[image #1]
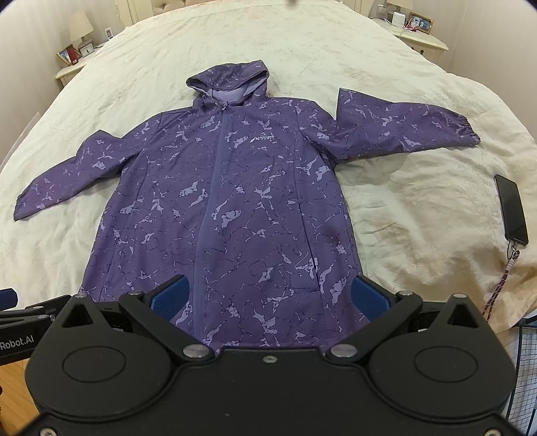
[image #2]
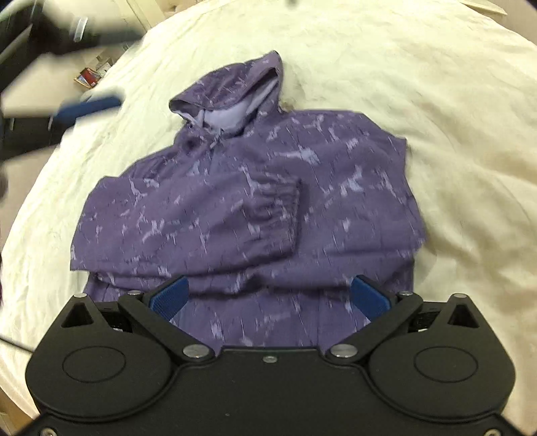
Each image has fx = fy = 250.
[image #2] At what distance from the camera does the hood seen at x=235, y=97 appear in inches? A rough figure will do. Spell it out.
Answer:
Sixteen inches.
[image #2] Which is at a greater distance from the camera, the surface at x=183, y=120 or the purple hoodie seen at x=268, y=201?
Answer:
The surface at x=183, y=120.
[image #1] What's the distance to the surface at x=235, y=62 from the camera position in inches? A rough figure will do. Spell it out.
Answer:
Twenty-seven inches.
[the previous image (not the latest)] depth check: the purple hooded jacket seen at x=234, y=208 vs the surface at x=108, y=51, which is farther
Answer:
The surface at x=108, y=51.
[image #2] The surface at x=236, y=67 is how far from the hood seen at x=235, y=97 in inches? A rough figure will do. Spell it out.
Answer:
Four inches.
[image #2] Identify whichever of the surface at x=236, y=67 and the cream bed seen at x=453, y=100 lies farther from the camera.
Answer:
The surface at x=236, y=67.
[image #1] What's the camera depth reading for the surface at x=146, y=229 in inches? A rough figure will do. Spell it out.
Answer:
Fourteen inches.
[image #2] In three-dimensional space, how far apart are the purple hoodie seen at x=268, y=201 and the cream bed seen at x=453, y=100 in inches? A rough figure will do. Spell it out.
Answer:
Eleven inches.
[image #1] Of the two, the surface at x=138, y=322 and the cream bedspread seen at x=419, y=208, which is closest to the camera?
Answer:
The surface at x=138, y=322.
